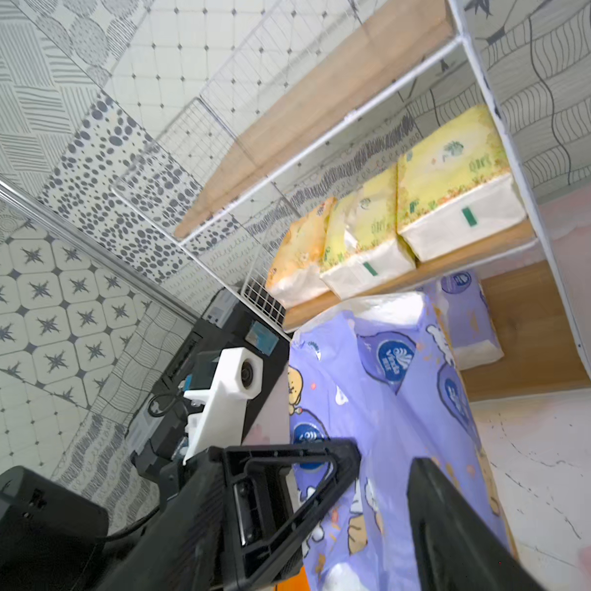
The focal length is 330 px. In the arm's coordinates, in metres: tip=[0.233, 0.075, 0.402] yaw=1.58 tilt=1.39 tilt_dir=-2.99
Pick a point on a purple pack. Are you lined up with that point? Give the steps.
Purple pack: at (374, 382)
Where the gripper would land if it went straight down: below the picture
Gap right in the picture ≈ -0.006 m
Gap up in the picture ≈ 0.067 m
Picture right, in the arm's axes = (cos(yaw), sin(yaw)) = (cos(1.58), sin(1.58)) = (-0.009, 1.000)
Picture up, in the arm's axes = (-sin(yaw), cos(yaw)) = (-1.000, -0.009)
Move = gap right × picture right + gap up × picture up = -0.006 × (-0.009, 1.000) + 0.067 × (-1.000, -0.009) = (-0.067, -0.007) m
New position = tip + move = (0.233, 0.075) + (-0.067, -0.007) = (0.166, 0.068) m
Length of the move = √((-0.067)² + (-0.007)²) = 0.067 m
Lined up (within 0.02 m)? 0.067 ≥ 0.02, so no
